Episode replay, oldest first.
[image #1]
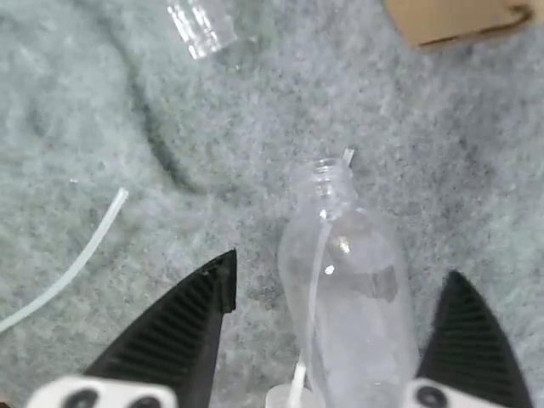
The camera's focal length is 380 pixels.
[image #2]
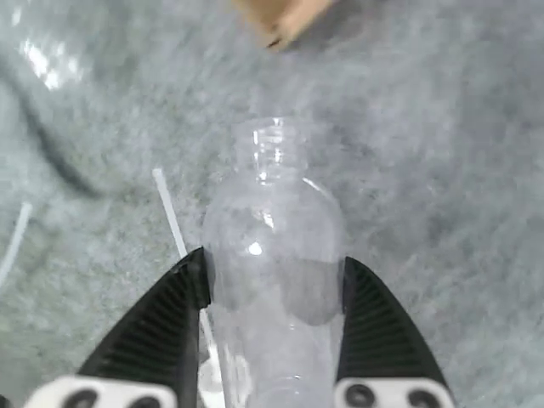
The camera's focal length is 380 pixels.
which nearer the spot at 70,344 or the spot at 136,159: spot at 136,159
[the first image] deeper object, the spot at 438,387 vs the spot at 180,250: spot at 180,250
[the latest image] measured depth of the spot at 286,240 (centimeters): 12.8
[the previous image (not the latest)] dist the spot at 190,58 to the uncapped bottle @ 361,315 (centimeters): 11.5
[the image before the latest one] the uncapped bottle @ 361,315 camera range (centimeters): 15.3
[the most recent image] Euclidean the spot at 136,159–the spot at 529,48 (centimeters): 16.5
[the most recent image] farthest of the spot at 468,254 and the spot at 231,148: spot at 468,254
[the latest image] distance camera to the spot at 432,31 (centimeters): 15.0
